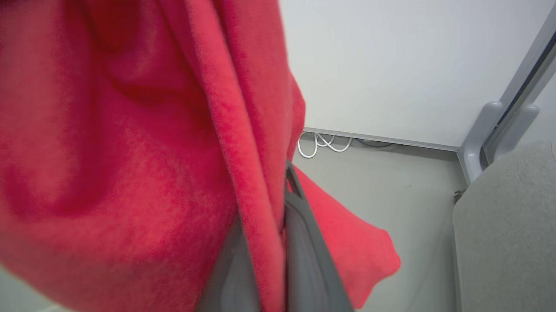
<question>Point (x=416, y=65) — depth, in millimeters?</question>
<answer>523</answer>
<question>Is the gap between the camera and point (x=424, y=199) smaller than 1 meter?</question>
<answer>Yes</answer>
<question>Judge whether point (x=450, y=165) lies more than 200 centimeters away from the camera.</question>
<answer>No</answer>
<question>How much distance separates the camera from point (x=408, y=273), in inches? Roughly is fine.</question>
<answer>19</answer>
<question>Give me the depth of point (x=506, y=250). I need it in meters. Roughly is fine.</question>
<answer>0.26</answer>
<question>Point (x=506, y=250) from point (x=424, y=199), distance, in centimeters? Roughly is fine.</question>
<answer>37</answer>
